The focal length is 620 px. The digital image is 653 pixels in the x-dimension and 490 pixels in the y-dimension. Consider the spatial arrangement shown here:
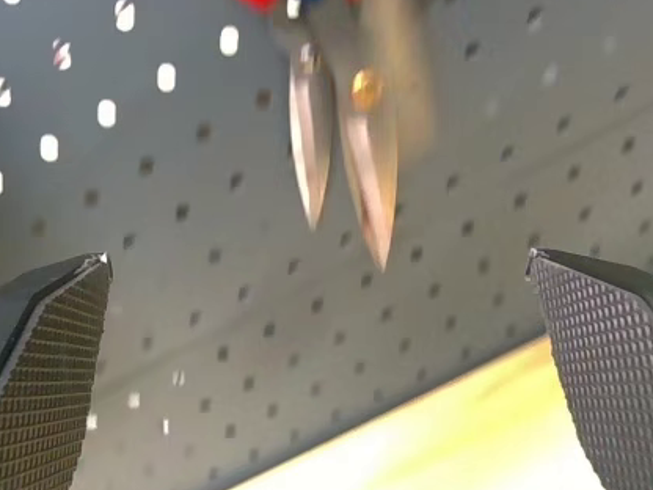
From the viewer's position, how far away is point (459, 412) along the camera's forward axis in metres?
0.31

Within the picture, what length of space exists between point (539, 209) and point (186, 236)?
0.15 m

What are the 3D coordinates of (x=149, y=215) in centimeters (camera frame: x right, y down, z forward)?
(-6.6, -1.1, 22.7)

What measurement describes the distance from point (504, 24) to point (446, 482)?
198 mm

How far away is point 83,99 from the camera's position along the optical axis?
7.61 inches

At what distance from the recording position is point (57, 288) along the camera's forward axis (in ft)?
0.27

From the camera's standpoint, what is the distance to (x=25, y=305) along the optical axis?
0.07 meters

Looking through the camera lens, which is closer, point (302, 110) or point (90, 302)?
point (90, 302)

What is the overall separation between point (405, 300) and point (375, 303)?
0.56 inches

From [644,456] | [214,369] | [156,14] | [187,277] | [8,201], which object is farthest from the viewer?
[214,369]

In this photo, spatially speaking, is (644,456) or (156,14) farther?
(156,14)

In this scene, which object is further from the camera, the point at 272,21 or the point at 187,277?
the point at 187,277

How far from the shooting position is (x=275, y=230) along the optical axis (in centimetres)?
24.5

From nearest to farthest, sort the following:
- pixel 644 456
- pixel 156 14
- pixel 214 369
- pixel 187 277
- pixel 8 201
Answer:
pixel 644 456 → pixel 156 14 → pixel 8 201 → pixel 187 277 → pixel 214 369

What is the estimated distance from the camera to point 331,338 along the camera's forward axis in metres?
0.29

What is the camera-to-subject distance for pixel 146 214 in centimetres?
22.6

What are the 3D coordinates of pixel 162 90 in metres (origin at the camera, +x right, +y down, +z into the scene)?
(-0.054, -0.051, 0.197)

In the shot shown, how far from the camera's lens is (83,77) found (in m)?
0.19

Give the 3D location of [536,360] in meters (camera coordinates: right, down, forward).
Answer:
(0.101, 0.056, 0.312)

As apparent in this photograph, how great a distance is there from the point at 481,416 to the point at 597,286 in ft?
0.76

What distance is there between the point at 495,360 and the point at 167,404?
6.55 inches

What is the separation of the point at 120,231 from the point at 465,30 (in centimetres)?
14.3

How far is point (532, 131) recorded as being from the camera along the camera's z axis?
245 millimetres
